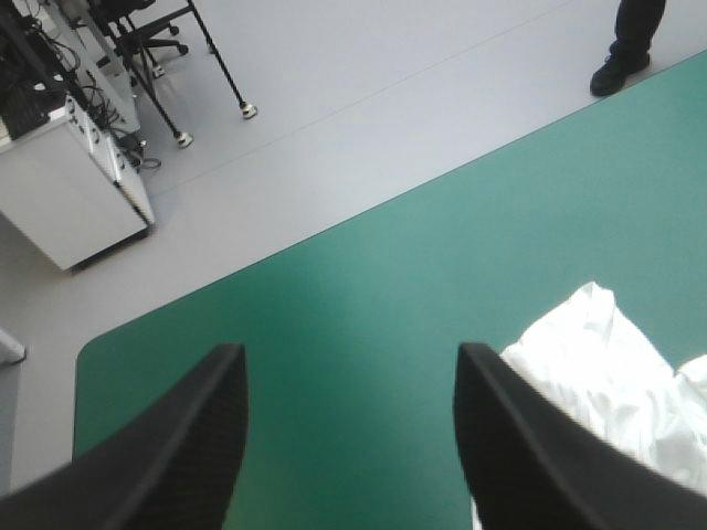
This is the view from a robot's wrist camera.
<question>Kindly provide the distance between the T-shirt at pixel <608, 377> and the spot at pixel <683, 22>. Tell me briefly.</question>
<answer>My estimate is 90.4 inches.</answer>
<question>Kindly provide the distance between the spot at pixel <125, 208> and the spot at pixel <671, 263>. Tell me briefly.</question>
<answer>My estimate is 86.8 inches.</answer>
<question>Kindly provide the distance between the spot at pixel <207, 342> and the spot at pixel <164, 326>. Tell me briefly.</question>
<answer>My estimate is 3.5 inches.</answer>
<question>Kindly provide the distance between the spot at pixel <24, 504> and the spot at pixel <319, 366>. Tell me briefly.</question>
<answer>My estimate is 23.7 inches.</answer>
<question>The T-shirt at pixel <608, 377>: less than 12 inches from camera? Return a boolean.</question>
<answer>False</answer>
<question>Depth of the spot at pixel <125, 208> from the viewer? Tell me briefly.</question>
<answer>Its depth is about 93.1 inches.</answer>
<question>From this vantage point, how far off is the spot at pixel <207, 342>? Tell me briefly.</question>
<answer>28.8 inches or so.</answer>
